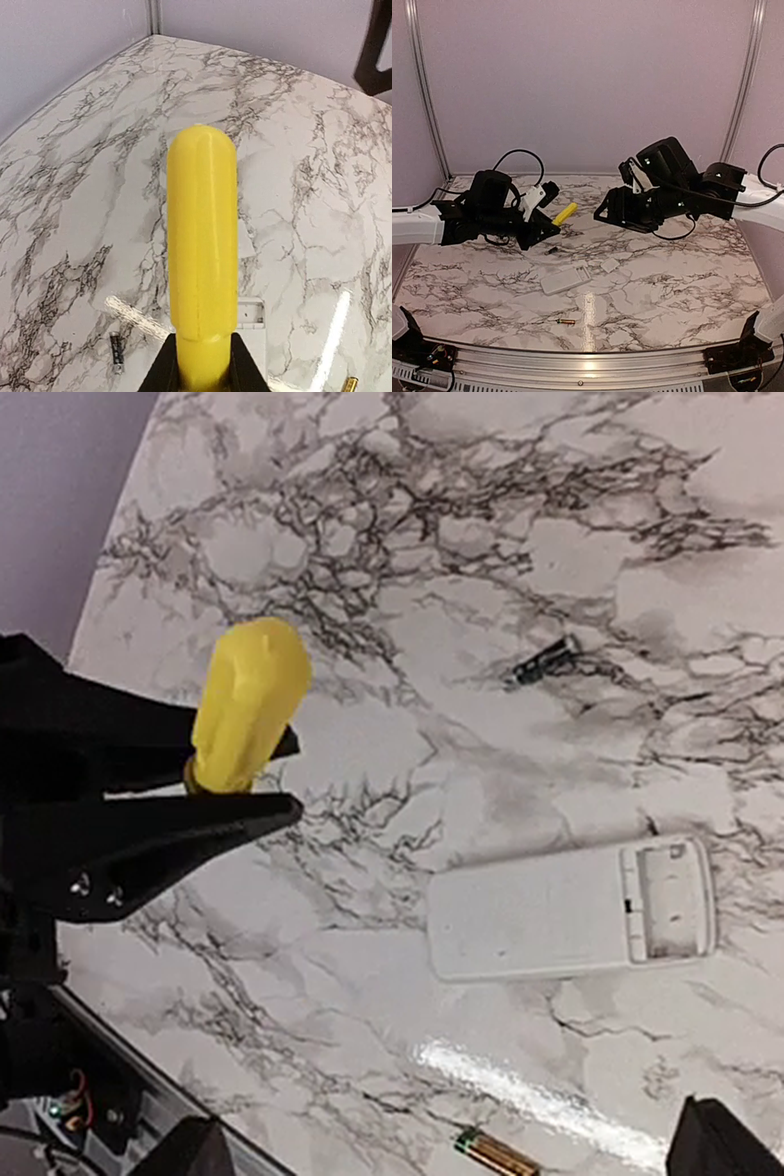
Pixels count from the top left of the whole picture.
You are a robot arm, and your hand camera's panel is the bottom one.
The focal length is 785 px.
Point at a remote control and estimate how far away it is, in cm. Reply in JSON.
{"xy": [567, 911], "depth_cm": 32.4}
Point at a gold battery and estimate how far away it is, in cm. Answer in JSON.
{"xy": [498, 1157], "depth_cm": 33.2}
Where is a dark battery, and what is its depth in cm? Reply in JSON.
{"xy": [543, 659], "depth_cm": 36.2}
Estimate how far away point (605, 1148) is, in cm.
31.1
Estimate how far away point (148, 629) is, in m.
0.562
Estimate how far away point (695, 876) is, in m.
0.300
